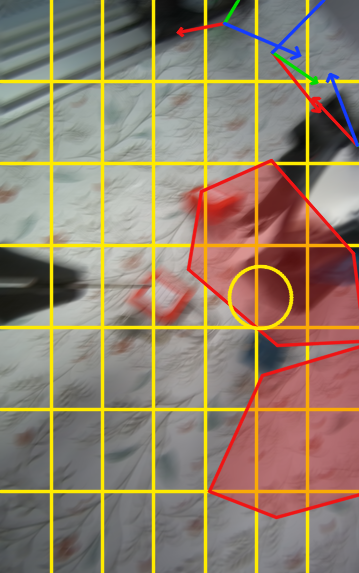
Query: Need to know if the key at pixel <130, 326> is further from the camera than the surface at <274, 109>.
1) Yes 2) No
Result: 2
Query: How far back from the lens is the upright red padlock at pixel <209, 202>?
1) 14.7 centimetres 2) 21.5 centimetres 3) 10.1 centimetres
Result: 2
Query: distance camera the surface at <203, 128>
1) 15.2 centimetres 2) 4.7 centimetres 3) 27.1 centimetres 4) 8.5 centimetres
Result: 3
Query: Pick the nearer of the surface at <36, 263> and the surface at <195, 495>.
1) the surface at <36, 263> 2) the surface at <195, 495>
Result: 1
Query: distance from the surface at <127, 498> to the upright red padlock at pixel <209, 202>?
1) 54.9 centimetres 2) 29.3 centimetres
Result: 2
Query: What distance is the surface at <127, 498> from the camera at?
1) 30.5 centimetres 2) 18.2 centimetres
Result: 2
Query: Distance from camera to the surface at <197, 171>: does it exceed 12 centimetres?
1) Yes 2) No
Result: 1
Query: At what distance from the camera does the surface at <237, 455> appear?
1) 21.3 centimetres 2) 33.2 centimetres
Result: 1
